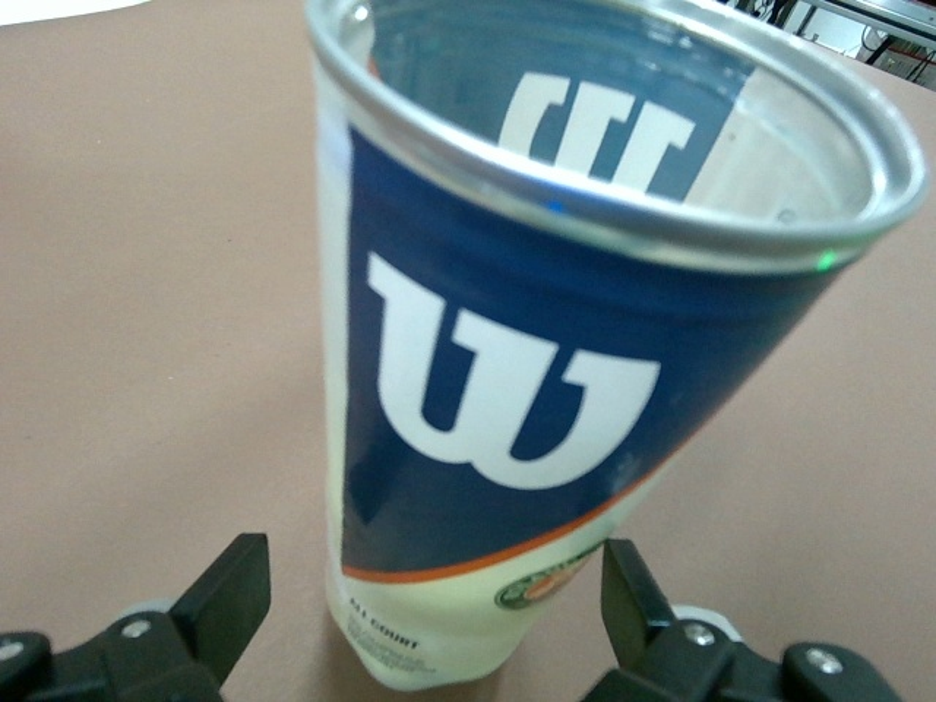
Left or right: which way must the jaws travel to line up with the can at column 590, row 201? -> Looks like right.
